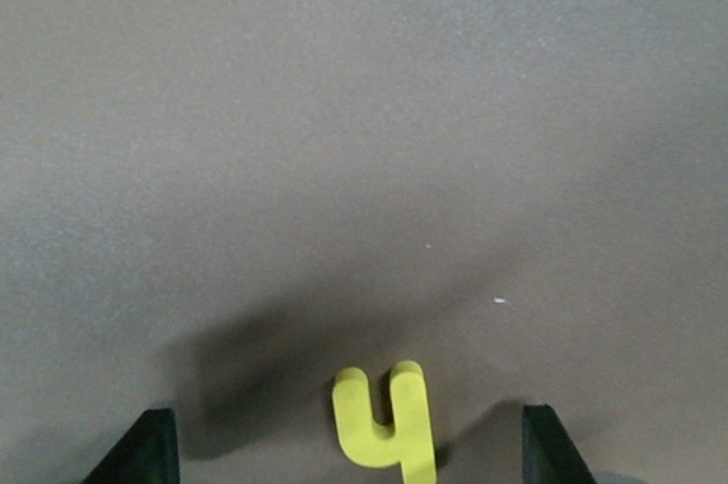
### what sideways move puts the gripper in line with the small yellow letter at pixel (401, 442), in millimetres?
14 to the right

